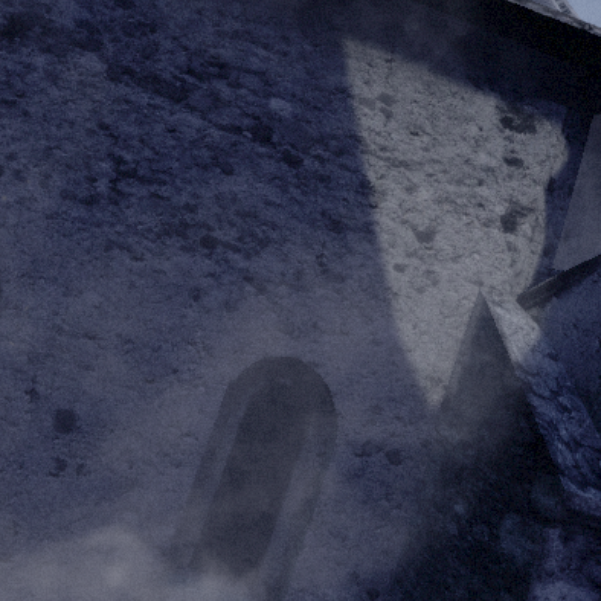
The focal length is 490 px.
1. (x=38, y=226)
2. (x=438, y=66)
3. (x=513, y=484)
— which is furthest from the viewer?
(x=438, y=66)

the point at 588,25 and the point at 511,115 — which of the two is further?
the point at 511,115

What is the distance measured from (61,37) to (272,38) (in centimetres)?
173

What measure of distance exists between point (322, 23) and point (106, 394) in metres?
3.54

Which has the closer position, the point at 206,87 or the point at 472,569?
the point at 472,569

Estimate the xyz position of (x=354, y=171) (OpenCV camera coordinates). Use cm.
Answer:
(44, -110, 405)

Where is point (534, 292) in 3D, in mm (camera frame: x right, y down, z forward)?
(2005, -97, 4376)

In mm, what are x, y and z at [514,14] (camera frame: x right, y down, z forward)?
(1635, -2208, 3681)

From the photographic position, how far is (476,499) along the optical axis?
372 cm

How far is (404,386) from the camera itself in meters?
4.16

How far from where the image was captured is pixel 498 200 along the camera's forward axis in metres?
4.22

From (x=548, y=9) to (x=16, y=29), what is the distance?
4.13 meters

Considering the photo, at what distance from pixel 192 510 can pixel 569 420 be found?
2.97 metres

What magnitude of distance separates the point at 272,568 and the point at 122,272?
2738mm

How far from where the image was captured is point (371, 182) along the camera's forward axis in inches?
160

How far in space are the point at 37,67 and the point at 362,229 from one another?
2968 millimetres

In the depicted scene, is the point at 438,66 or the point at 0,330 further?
the point at 438,66

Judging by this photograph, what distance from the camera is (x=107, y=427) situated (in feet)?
12.6

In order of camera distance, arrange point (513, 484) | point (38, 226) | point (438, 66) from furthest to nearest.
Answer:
point (438, 66) > point (38, 226) > point (513, 484)

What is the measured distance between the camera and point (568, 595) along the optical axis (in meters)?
3.38

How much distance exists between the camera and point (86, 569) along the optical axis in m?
3.85

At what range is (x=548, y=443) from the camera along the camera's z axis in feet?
11.1

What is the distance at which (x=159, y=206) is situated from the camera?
3.84m
